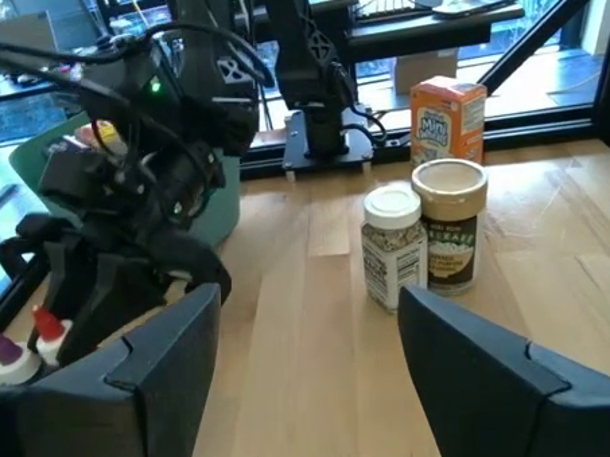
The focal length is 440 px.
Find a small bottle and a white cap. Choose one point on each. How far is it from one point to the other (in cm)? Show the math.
Small bottle: at (393, 234), depth: about 34.6 cm
White cap: at (391, 203), depth: about 34.7 cm
Difference in the image plane: about 2.5 cm
Depth difference = 34.7 - 34.6 = 0.1 cm
Distance = sqrt(difference in the image plane^2 + depth difference^2) = sqrt(2.5^2 + 0.1^2) = 2.5 cm
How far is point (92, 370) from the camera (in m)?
0.064
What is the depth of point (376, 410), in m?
0.323
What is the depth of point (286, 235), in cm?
52.4
